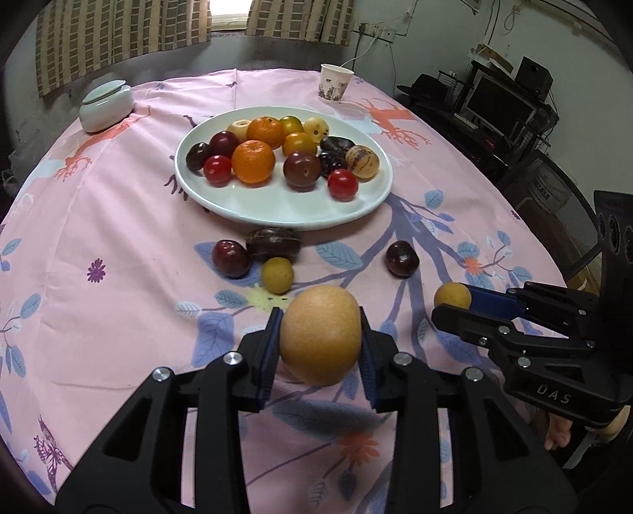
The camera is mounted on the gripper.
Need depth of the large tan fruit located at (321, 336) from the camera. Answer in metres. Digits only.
0.089
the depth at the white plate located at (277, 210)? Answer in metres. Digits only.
0.235
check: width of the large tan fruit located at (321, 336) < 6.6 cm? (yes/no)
Yes.
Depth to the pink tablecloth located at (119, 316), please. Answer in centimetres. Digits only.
14.4
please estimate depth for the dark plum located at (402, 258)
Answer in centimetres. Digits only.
20.7
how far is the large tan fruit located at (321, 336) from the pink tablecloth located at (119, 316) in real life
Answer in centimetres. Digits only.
17.2
